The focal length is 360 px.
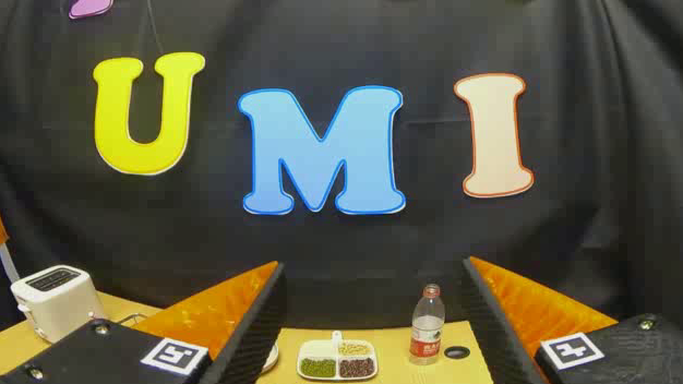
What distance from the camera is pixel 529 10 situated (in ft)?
2.175

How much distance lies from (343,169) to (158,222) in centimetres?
46.9

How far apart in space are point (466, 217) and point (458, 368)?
0.373 metres

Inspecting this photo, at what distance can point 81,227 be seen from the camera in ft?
2.393

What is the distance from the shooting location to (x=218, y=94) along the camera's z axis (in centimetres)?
73.0

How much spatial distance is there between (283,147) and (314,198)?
136mm

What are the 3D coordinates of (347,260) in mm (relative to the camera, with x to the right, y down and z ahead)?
(11, 172, 761)

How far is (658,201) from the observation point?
0.536m

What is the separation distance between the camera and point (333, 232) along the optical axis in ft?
2.470

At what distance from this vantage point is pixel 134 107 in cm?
73.0

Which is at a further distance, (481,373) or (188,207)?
(188,207)

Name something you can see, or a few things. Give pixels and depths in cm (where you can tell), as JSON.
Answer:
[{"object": "bottle", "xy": [427, 323], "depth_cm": 60.0}, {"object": "divided tray", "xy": [337, 359], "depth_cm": 65.5}, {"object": "white toaster", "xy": [55, 300]}]

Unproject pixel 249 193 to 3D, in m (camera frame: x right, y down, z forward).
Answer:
(-0.201, 0.009, 0.753)

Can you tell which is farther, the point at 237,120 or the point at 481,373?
the point at 237,120

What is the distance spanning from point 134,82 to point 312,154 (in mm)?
497

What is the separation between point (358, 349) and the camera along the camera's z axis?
2.262 ft

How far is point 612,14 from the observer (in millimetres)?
582
